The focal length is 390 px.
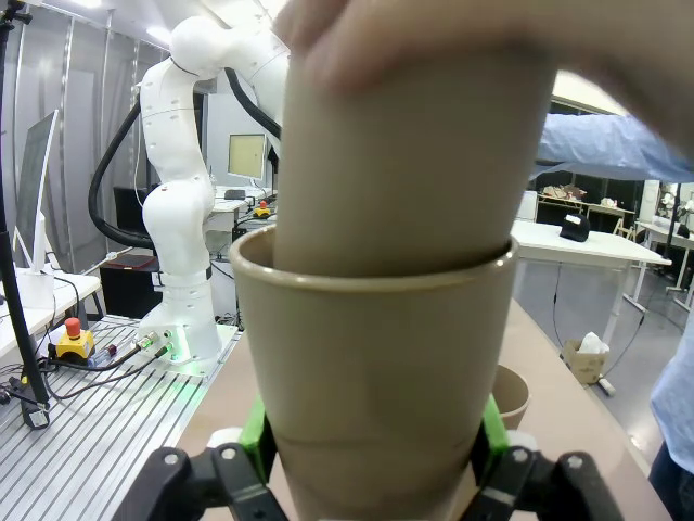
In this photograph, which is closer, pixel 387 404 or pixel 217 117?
pixel 387 404

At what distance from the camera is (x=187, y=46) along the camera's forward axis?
0.565m

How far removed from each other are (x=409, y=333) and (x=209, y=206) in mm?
769

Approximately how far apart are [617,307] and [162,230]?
2.539m

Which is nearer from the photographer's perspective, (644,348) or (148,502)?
(148,502)

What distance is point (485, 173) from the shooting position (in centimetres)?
7.8

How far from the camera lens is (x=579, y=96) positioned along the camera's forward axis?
5286mm

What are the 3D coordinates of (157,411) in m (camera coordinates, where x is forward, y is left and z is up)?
(0.646, 0.362, -0.260)

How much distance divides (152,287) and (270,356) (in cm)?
230.3

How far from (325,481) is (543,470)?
0.226ft

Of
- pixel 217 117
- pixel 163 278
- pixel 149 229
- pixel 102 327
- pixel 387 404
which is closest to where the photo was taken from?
pixel 387 404

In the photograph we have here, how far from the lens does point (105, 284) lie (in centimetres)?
208.4

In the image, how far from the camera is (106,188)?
12.634 ft

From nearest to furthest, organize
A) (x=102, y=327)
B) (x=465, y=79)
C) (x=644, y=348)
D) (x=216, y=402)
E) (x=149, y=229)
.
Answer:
(x=465, y=79) → (x=216, y=402) → (x=149, y=229) → (x=102, y=327) → (x=644, y=348)

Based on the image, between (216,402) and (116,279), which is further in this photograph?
(116,279)

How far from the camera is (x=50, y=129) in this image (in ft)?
2.132

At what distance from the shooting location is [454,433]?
0.336 ft

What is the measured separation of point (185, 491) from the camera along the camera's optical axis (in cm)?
9.5

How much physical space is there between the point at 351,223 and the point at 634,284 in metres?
5.710

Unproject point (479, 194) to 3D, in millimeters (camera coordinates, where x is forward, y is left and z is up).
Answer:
(80, -29, 18)

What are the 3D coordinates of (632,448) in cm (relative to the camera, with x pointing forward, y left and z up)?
(156.1, -159.0, -95.9)

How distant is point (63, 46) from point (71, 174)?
52.35 inches

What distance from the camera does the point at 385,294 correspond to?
0.079 metres
